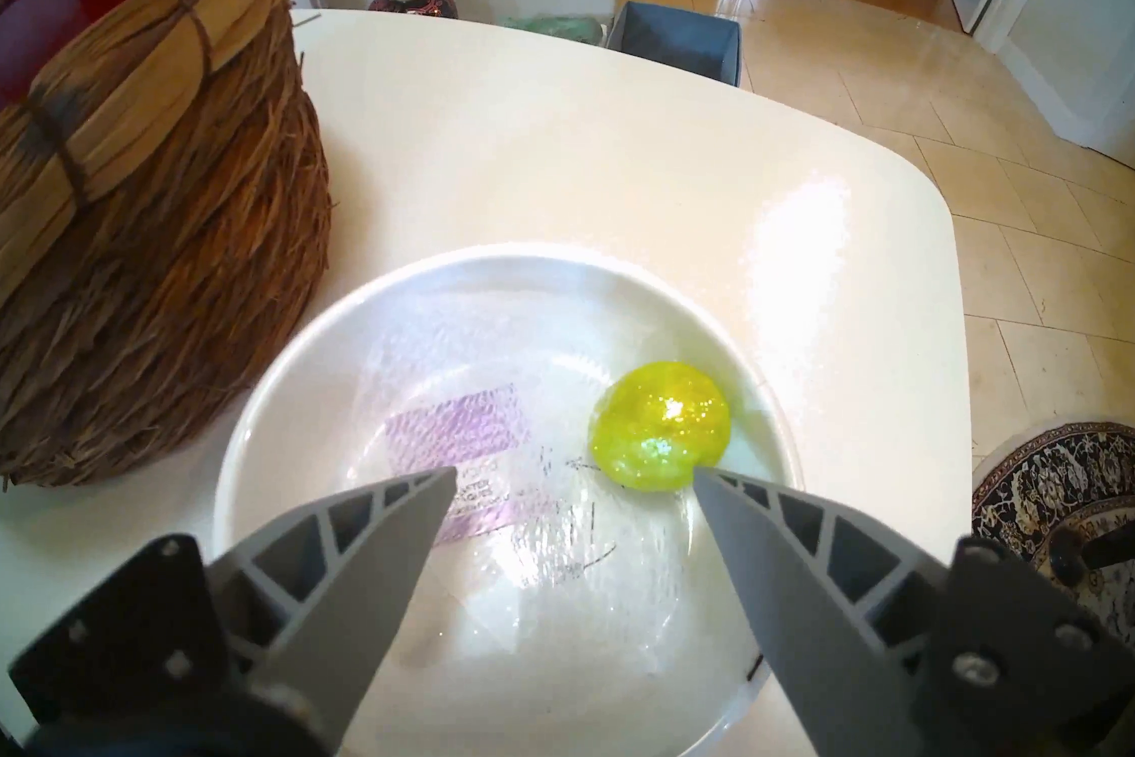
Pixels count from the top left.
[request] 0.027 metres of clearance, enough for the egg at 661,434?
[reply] no
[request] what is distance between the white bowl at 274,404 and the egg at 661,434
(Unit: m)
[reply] 0.099 metres
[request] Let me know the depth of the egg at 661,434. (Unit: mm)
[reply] 125 millimetres
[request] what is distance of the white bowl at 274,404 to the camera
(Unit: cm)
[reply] 11.9 centimetres
